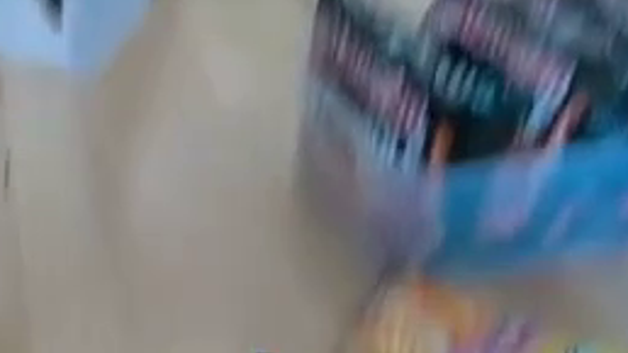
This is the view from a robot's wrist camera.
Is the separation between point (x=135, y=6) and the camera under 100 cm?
yes

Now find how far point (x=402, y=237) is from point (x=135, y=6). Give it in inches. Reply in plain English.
Between point (x=135, y=6) and point (x=402, y=237), the distance is 11.3 in.

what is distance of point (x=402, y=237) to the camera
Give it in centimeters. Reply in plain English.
In this image, the depth of point (x=402, y=237) is roughly 42.0 cm.

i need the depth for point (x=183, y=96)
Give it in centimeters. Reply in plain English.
In this image, the depth of point (x=183, y=96) is roughly 53.5 cm.

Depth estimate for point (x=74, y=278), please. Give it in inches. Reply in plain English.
The depth of point (x=74, y=278) is 15.6 in.

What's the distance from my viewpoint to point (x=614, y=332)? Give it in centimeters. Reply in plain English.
The z-distance from the camera to point (x=614, y=332) is 41.5 cm.

